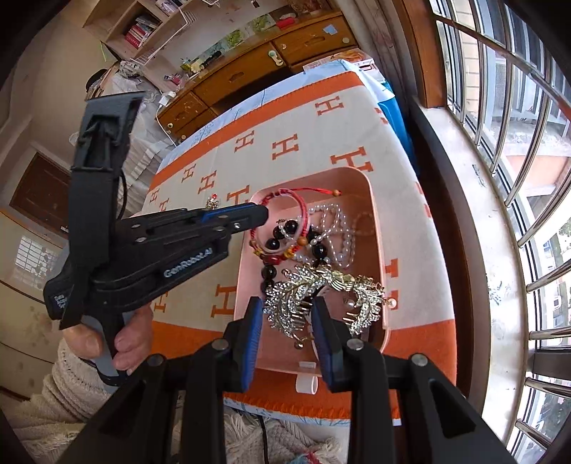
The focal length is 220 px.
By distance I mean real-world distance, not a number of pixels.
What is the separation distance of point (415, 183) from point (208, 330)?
301mm

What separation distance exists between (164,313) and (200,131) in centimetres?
53.0

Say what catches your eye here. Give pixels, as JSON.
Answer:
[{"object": "tray", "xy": [371, 214]}, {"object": "bracelet", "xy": [303, 211]}, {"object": "rhinestone hair comb", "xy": [286, 303]}]

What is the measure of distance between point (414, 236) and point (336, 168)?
0.097m

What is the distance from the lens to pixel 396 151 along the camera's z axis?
0.215 m

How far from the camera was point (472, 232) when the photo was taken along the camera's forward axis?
44.3cm

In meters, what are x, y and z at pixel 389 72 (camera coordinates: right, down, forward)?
(0.470, -0.790, 0.677)

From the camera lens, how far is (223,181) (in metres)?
0.364

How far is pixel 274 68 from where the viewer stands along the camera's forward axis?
763 millimetres

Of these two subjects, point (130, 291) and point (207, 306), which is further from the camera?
point (207, 306)

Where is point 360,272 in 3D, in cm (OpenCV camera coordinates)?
(6.6, 2.4, 18.6)

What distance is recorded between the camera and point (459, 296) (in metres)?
0.573

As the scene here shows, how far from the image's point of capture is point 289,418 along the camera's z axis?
0.544 feet

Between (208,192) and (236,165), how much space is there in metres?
0.071

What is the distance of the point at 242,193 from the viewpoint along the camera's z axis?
32.1 centimetres

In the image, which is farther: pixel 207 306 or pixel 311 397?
pixel 207 306

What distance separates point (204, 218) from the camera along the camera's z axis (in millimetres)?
163

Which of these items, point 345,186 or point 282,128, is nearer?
point 345,186
